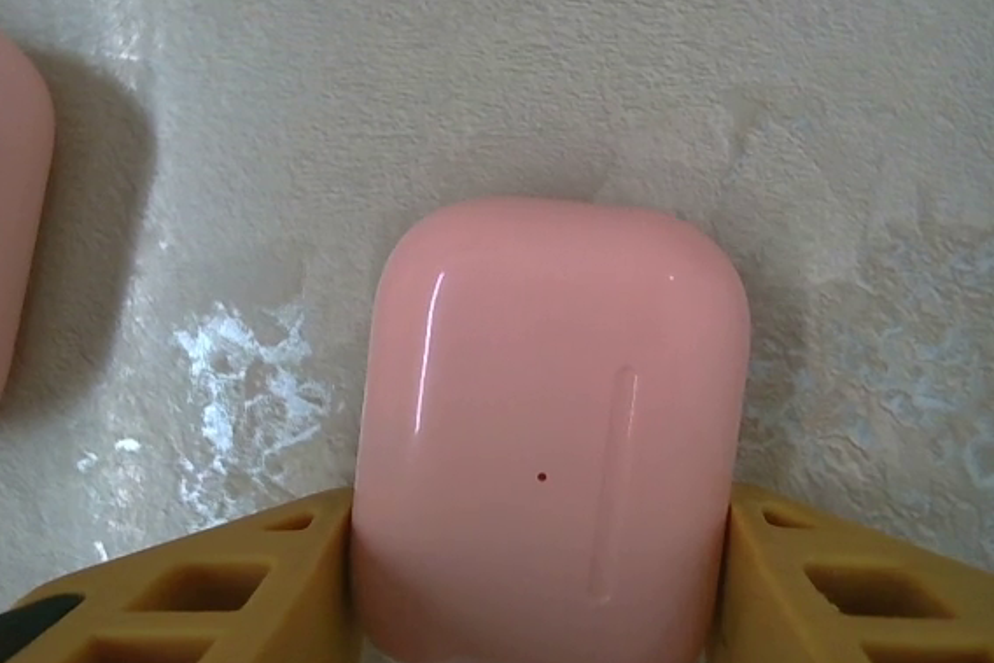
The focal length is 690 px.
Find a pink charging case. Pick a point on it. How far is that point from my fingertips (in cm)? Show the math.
Where the fingertips would meet: pixel (536, 520), depth ≈ 9.4 cm
Pink charging case: pixel (560, 347), depth ≈ 7.5 cm
Ahead = object depth - fingertip depth = 7.5 - 9.4 = -1.9 cm
Right of the fingertips ≈ 0.3 cm
Down from the fingertips ≈ -2.6 cm
Straight-line distance = √(ahead² + right² + down²) = √((-1.9)² + 0.3² + (-2.6)²) = 3.2 cm
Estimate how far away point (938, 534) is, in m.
0.094
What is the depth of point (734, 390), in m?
0.079
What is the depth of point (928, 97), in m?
0.092
